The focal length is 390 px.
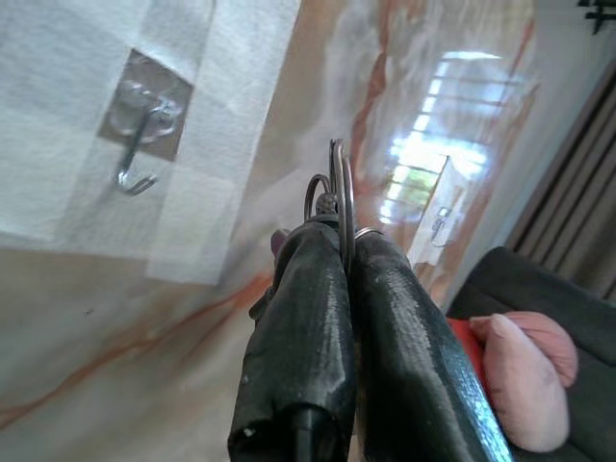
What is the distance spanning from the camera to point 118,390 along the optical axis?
138 mm

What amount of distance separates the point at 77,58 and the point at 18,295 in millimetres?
59

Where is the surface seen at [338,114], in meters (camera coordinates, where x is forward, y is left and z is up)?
(0.173, -0.015, 0.051)

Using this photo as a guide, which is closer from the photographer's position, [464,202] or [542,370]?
[464,202]

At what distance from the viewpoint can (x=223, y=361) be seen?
18.6cm

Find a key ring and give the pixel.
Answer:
(338,183)

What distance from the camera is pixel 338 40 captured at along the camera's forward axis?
15.1 centimetres

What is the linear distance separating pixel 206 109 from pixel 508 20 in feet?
0.97

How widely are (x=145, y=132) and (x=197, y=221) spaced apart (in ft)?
0.12

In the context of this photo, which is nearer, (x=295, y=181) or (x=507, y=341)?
(x=295, y=181)

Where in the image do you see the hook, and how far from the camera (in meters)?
(135, 131), 0.102 meters

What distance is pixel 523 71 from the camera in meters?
0.40

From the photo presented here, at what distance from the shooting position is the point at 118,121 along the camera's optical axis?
0.322 ft

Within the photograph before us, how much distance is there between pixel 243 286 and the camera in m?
0.17

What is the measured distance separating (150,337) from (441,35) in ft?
0.71

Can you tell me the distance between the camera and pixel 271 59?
0.419ft

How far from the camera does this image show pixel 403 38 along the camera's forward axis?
19.1cm

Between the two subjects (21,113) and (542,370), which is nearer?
(21,113)

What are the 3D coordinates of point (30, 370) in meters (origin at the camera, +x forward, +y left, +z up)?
(0.108, 0.076, -0.039)
